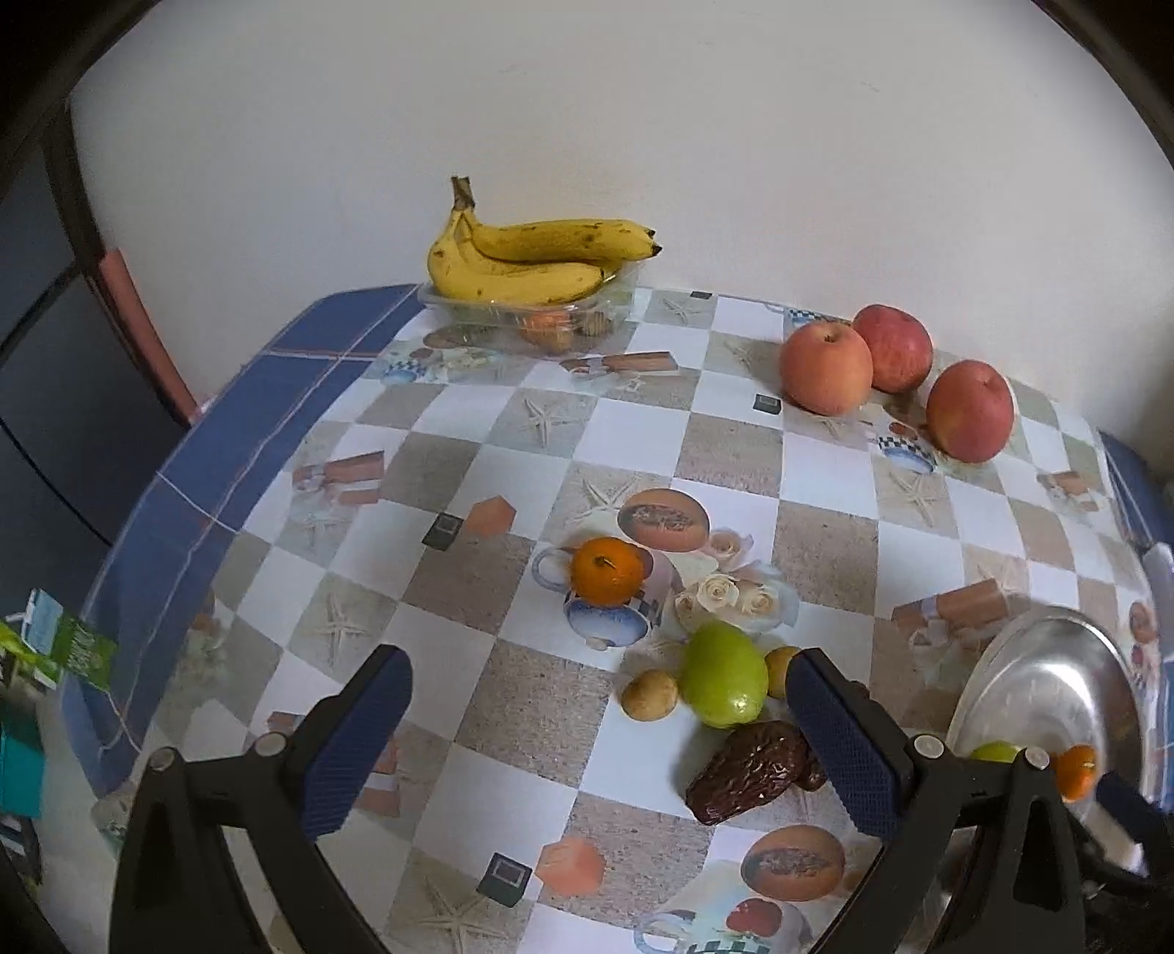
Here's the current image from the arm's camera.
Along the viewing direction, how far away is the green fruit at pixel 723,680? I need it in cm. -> 17.9 centimetres.
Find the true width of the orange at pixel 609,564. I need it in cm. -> 3.8 centimetres.
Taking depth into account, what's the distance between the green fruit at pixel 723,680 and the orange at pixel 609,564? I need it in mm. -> 80 millimetres.
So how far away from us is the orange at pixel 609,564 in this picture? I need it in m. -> 0.222 metres.
